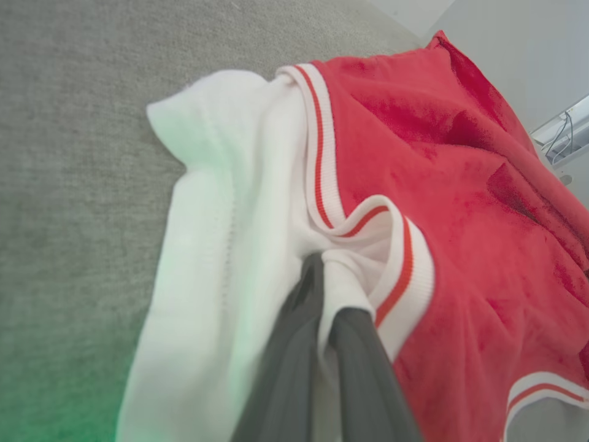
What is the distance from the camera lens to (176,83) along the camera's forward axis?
0.355ft

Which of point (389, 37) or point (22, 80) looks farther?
point (389, 37)

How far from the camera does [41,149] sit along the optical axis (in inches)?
3.16

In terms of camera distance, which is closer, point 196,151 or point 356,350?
point 356,350

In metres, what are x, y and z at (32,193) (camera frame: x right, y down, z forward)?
(-0.062, -0.007, 0.076)

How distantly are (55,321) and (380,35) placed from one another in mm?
270

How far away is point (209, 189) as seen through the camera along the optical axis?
0.308 feet

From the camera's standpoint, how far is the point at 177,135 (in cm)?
9.5

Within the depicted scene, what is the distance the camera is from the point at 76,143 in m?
0.085

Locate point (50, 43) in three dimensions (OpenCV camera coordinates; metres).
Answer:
(-0.074, -0.054, 0.093)

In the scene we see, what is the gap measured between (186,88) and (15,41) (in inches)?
1.86

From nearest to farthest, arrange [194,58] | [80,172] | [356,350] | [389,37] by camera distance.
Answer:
1. [356,350]
2. [80,172]
3. [194,58]
4. [389,37]

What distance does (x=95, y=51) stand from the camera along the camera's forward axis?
3.91 inches

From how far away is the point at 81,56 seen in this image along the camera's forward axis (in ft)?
0.316

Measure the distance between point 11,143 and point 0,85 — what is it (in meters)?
0.019

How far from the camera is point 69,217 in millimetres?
77

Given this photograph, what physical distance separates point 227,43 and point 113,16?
0.043m

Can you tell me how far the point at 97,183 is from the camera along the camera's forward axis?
0.083 metres

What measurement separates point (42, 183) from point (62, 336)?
0.037 meters

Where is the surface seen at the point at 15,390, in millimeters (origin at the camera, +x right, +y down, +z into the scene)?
(-54, 33, 62)

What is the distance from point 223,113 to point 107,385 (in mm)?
77

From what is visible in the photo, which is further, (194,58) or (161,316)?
(194,58)

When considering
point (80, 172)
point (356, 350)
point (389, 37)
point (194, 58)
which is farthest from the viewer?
point (389, 37)
